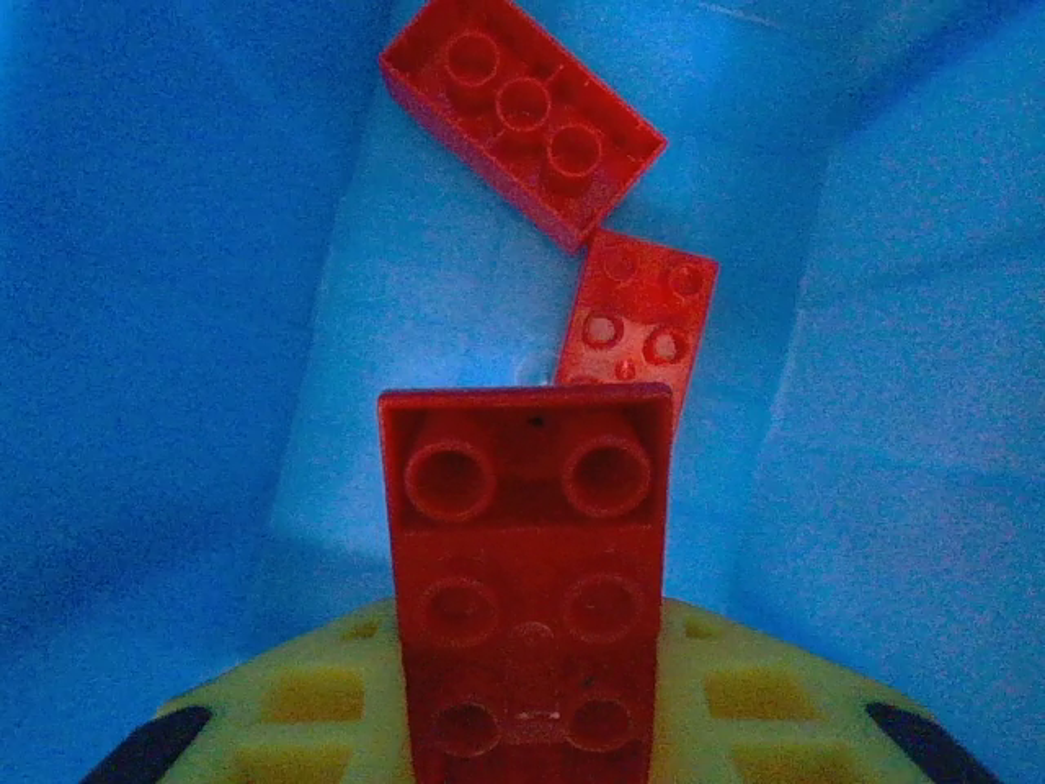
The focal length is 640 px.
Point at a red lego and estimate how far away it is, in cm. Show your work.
Position in the image: (477, 72)
Edge pixels: (469, 164), (567, 50)
Apparent span = sqrt((567 - 469)^2 + (164 - 50)^2) = 150 px
Actual span ≈ 3.5 cm
Depth = focal length * actual span / apparent span = 640 * 3.5 / 150 = 14.9 cm
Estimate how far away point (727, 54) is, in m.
0.172
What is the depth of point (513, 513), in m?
0.070
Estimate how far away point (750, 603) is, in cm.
16.1
